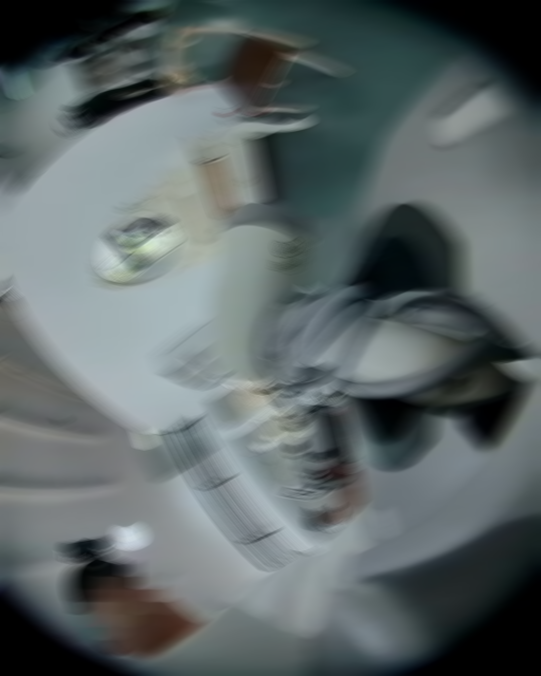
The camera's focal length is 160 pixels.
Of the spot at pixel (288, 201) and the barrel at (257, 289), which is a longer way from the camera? Of the spot at pixel (288, 201) and the barrel at (257, 289), the one farther from the camera is the spot at pixel (288, 201).
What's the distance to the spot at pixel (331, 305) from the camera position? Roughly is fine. Looking through the camera, the spot at pixel (331, 305) is about 8 cm away.
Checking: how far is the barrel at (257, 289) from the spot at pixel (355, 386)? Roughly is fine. The segment joining the barrel at (257, 289) and the spot at pixel (355, 386) has a length of 8 cm.
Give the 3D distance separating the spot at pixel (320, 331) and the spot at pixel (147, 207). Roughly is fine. A string stretched from the spot at pixel (320, 331) to the spot at pixel (147, 207) would measure 135 cm.
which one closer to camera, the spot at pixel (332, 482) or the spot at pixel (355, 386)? Checking the spot at pixel (332, 482) against the spot at pixel (355, 386), the one with less depth is the spot at pixel (355, 386).
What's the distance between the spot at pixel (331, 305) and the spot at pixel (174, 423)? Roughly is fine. The Euclidean distance from the spot at pixel (331, 305) to the spot at pixel (174, 423) measures 424 cm.
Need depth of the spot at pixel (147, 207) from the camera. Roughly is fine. From the look of it, the spot at pixel (147, 207) is 73 cm from the camera.
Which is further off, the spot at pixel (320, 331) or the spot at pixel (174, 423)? As for the spot at pixel (320, 331) and the spot at pixel (174, 423), the farther away is the spot at pixel (174, 423).
